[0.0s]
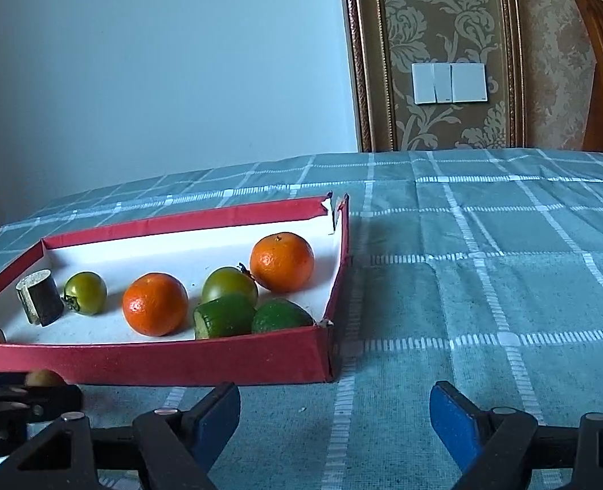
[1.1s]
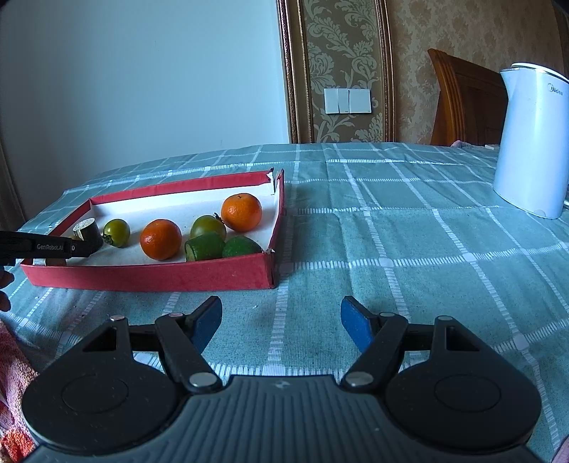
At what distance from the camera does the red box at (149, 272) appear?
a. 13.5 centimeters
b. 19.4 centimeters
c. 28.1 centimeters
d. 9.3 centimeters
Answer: b.
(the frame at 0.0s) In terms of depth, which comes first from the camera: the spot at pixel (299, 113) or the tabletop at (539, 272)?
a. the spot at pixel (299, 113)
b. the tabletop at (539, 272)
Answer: b.
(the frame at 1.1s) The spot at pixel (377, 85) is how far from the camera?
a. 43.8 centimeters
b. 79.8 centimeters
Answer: b.
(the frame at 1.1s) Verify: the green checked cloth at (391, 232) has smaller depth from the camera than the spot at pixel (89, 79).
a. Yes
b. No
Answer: a.
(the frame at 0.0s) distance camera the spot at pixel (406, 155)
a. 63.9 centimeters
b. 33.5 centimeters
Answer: a.
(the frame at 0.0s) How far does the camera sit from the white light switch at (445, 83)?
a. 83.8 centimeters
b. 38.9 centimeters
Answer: a.
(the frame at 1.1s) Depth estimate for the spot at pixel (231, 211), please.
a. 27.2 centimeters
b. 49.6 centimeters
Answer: a.
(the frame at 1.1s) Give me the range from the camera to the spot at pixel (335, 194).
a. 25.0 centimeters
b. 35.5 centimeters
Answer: b.
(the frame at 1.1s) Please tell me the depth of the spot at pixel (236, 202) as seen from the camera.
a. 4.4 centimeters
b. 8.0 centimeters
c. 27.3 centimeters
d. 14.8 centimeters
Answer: c.
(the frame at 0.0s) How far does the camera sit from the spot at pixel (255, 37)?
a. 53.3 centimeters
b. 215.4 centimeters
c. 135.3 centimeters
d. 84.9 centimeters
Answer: d.
